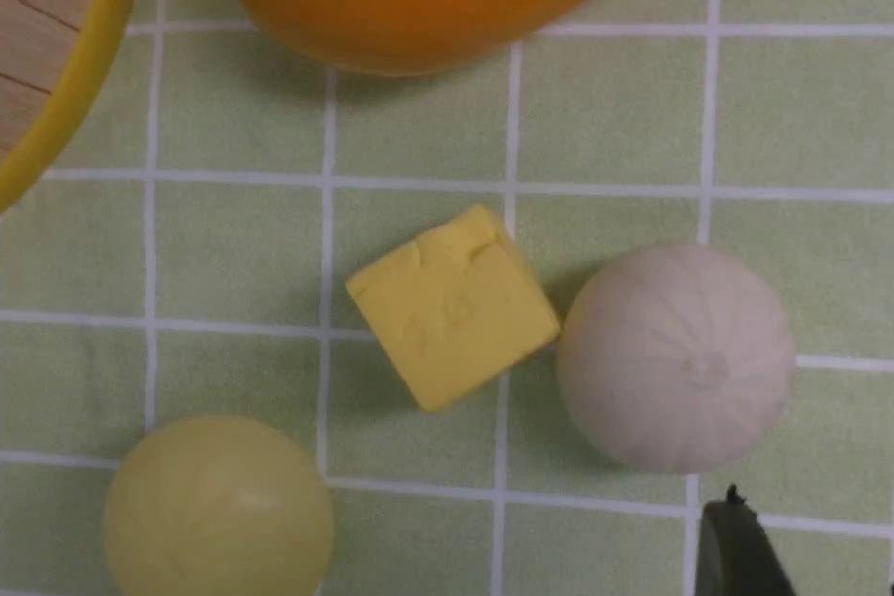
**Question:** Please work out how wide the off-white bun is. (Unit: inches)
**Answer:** Just about 1.9 inches.

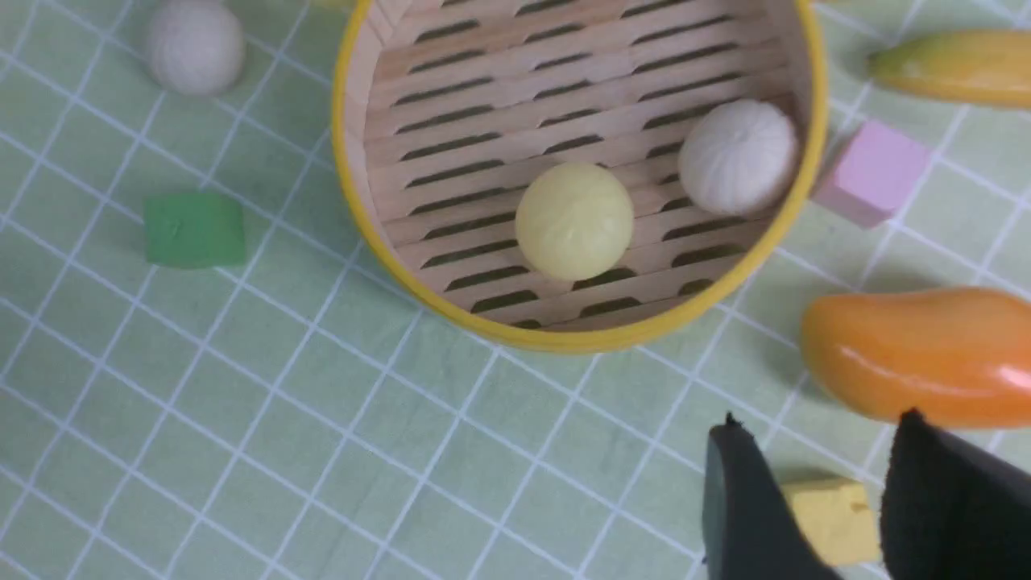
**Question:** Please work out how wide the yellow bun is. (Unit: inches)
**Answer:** Just about 2.2 inches.

